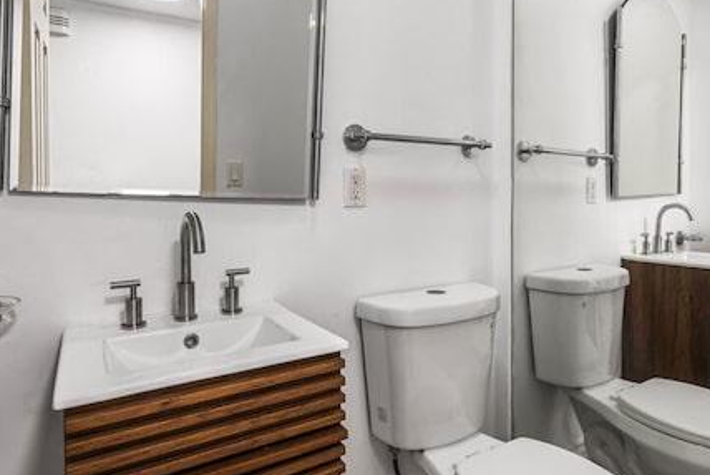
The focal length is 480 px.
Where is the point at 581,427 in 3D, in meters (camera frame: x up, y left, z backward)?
(-0.63, -0.76, -1.61)

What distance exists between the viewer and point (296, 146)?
1318 mm

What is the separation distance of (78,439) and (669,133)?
1.62 metres

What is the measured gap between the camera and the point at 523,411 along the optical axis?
1731 mm

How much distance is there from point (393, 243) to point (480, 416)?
562mm

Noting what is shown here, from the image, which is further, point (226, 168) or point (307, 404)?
point (226, 168)

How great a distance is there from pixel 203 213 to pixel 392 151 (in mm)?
594

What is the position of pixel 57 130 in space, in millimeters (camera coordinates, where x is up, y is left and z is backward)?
(238, 645, -1068)

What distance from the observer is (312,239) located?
136cm

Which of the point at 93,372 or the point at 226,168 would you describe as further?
the point at 226,168

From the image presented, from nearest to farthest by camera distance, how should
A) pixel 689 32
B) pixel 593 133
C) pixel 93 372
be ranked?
pixel 93 372 < pixel 689 32 < pixel 593 133

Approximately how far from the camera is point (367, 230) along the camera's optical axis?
145 cm

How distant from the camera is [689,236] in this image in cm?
135

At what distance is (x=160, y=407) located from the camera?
0.82m

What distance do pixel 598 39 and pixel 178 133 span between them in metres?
1.33

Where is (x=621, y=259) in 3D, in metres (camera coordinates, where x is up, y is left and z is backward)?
(-0.07, -0.85, -1.49)

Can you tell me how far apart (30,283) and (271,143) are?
0.61 m

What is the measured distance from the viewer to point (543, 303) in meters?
1.66

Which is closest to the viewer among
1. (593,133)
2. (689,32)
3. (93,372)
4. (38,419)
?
(93,372)

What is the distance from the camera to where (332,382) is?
0.99 metres

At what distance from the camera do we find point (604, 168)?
1.53 meters

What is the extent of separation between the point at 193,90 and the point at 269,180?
291 millimetres

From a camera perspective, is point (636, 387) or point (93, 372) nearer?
point (93, 372)
